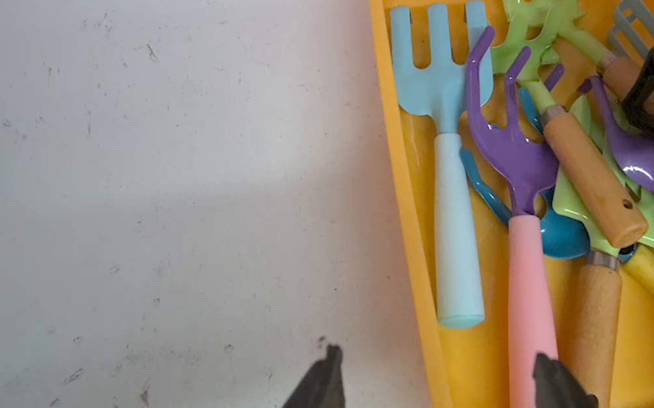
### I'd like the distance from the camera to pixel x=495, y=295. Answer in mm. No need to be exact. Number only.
245

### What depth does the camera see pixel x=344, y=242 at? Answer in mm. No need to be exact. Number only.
266

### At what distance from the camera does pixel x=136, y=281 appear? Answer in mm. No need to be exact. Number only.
270

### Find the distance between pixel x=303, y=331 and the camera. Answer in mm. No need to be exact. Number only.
252

